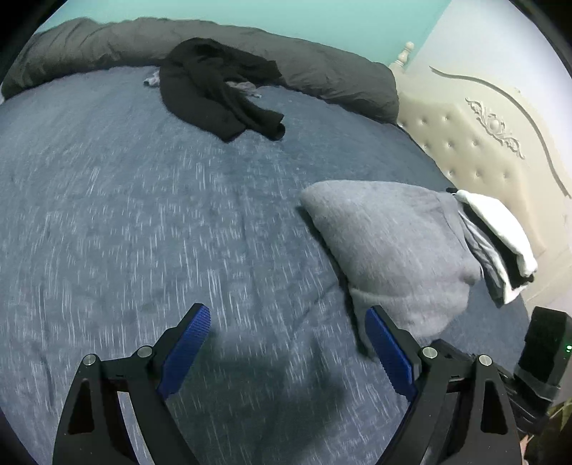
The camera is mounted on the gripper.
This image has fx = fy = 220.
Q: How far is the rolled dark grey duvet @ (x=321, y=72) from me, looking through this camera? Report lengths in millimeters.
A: ~666 millimeters
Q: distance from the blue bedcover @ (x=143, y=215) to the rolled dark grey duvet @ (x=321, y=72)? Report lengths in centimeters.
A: ~85.0 centimeters
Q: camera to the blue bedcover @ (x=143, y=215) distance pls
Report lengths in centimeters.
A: ~18.0 centimeters
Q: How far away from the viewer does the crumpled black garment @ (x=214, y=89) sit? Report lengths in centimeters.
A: ~36.5 centimeters
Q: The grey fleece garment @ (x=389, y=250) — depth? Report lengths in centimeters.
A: ~18.3 centimeters
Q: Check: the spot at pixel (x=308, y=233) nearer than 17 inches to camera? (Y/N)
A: Y
